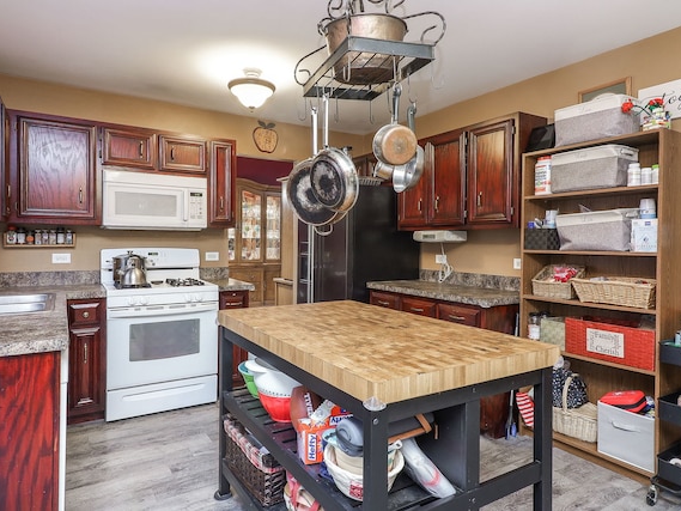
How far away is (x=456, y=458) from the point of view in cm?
141

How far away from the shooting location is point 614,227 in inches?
102

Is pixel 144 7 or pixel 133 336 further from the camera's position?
pixel 133 336

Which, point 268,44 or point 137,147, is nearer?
point 268,44

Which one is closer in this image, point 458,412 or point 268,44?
point 458,412

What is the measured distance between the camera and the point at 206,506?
215 centimetres

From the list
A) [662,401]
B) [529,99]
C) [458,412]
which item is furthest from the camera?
[529,99]

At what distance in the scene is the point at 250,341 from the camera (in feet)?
6.15

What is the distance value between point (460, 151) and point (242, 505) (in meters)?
2.84

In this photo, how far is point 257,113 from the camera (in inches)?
170

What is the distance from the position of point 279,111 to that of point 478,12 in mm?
2271

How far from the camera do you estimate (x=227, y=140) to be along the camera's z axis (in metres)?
3.90

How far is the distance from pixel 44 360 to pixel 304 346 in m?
0.96

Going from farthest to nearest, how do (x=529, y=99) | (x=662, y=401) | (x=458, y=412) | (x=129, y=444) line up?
1. (x=529, y=99)
2. (x=129, y=444)
3. (x=662, y=401)
4. (x=458, y=412)

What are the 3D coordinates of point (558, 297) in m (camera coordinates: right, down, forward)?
(1.40, 0.27, 2.90)

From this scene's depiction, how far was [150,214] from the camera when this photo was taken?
3.52 meters

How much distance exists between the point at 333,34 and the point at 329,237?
257 centimetres

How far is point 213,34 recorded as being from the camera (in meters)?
2.68

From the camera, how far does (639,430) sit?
246 centimetres

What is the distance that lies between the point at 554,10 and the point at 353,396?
7.83ft

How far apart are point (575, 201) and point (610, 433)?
1.48 meters

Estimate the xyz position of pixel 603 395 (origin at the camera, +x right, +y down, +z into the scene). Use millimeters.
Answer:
(1708, 910, 2933)

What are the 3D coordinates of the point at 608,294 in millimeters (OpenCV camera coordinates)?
(1562, 230, 2636)
